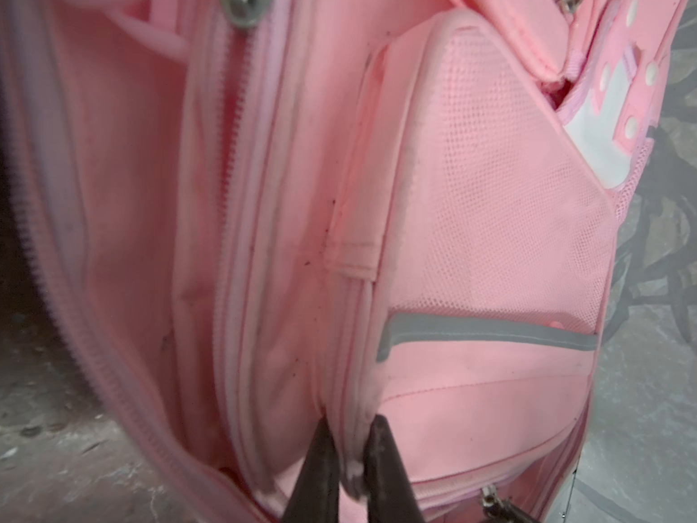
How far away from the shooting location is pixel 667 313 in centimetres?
44.0

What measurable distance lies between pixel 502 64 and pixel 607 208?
0.490 ft

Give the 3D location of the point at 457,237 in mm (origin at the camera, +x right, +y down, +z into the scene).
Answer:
(39, -8, 106)

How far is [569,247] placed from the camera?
0.543 ft

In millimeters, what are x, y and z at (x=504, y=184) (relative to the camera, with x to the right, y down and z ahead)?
(60, -27, 114)

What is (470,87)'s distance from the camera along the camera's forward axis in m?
0.084

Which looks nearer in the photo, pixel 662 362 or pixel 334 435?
pixel 334 435

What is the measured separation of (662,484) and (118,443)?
0.701 meters

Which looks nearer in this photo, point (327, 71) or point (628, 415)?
point (327, 71)

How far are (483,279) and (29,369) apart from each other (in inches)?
5.87

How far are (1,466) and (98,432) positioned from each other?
21 millimetres

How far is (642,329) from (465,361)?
537 mm

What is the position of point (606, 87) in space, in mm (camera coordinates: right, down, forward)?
(137, -86, 157)

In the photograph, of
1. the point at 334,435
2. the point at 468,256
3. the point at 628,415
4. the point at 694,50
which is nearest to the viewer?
the point at 334,435

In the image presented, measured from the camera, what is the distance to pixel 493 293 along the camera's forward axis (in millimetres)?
126

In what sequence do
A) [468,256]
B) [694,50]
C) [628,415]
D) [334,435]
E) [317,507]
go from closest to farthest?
[317,507], [334,435], [468,256], [694,50], [628,415]

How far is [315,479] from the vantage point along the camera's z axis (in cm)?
6.8

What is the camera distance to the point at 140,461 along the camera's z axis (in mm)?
109

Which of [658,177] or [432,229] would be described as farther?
[658,177]

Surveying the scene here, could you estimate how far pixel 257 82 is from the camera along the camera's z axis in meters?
0.063

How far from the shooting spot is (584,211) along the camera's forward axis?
0.165 meters

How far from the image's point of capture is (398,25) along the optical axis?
8.2 centimetres

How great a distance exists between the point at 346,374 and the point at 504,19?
0.117m
